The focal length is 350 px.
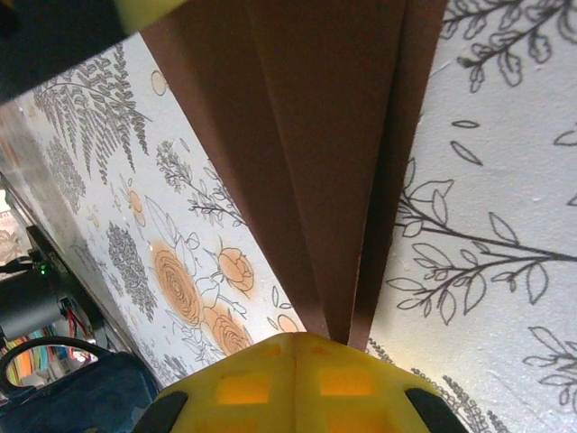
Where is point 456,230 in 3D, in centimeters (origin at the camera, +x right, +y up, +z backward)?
(2.9, -0.2, -6.1)

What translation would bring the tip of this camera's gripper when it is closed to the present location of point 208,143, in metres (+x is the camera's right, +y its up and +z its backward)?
(-0.025, 0.057, -0.009)

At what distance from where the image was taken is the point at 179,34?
0.09 meters

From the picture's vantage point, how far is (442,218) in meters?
0.06

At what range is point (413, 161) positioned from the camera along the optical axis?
0.06 metres

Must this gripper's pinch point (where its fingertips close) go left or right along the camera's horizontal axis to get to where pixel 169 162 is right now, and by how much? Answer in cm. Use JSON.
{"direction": "left", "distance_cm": 4.5}

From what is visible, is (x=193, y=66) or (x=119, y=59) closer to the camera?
(x=193, y=66)

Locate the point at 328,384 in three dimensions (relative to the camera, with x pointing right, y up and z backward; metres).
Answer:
(0.007, -0.033, -0.070)

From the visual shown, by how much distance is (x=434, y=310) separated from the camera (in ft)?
0.23

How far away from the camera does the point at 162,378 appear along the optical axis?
23.9 centimetres

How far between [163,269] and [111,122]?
0.07 metres

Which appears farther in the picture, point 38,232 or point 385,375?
point 38,232

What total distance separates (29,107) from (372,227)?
27.9 centimetres

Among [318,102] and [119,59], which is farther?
[119,59]

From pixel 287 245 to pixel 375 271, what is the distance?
2.5 cm

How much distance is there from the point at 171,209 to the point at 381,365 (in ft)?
0.32

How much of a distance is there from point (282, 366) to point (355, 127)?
0.163ft

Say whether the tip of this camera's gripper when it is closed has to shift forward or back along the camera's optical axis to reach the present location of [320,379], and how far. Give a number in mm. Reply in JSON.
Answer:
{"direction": "back", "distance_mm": 26}

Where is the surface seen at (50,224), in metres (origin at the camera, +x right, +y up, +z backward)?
(-0.238, -0.008, -0.344)

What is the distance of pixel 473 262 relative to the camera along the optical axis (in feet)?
0.20

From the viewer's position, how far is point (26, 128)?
0.28 m

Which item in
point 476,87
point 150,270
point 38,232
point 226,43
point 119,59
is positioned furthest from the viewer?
point 38,232

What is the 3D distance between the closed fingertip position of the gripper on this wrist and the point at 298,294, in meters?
0.01

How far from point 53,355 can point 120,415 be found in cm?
62.7

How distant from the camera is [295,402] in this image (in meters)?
0.06

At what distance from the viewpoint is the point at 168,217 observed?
0.14 meters

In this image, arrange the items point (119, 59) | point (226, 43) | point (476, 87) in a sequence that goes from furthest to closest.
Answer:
point (119, 59) → point (226, 43) → point (476, 87)
